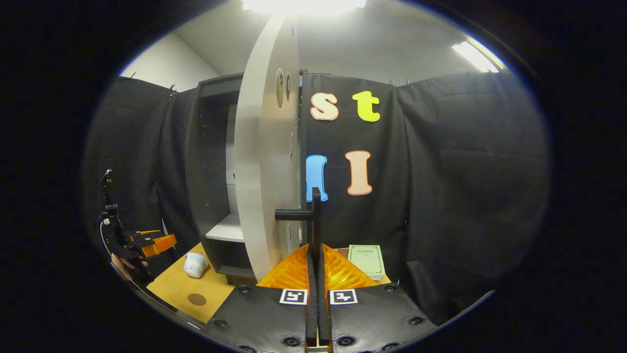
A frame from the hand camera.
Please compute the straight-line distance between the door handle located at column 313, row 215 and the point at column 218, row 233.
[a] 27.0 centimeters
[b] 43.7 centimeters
[b] 43.7 centimeters
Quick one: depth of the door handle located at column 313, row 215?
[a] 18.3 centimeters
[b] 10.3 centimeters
[b] 10.3 centimeters
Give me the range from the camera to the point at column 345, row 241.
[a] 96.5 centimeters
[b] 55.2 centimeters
[a] 96.5 centimeters
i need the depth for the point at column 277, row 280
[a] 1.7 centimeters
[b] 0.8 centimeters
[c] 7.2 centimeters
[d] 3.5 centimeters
[c] 7.2 centimeters
